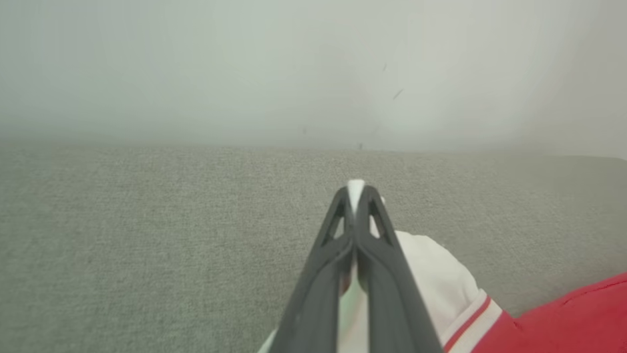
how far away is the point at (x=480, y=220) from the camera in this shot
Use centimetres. 28.5 cm
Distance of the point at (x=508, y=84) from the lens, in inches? 18.9 in
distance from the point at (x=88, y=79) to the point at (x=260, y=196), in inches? 10.1 in
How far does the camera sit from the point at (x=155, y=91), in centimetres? 38.4 cm
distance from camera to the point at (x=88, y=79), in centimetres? 36.1 cm
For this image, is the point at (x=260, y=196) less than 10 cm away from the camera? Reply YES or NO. NO
